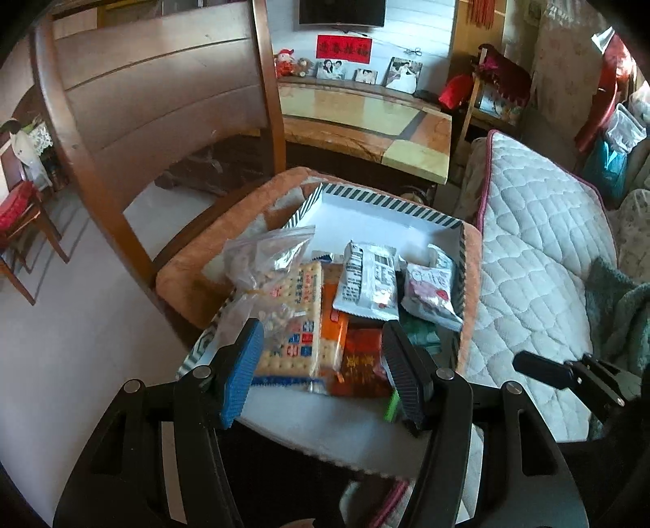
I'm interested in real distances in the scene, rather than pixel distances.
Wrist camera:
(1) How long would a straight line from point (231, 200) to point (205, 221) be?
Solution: 6.5 centimetres
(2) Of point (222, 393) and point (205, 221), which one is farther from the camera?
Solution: Point (205, 221)
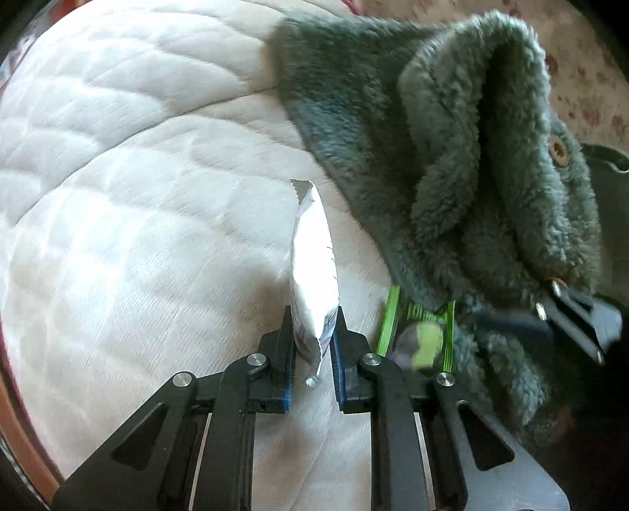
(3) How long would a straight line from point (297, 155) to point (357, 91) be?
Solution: 9.9 centimetres
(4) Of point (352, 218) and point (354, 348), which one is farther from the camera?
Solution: Point (352, 218)
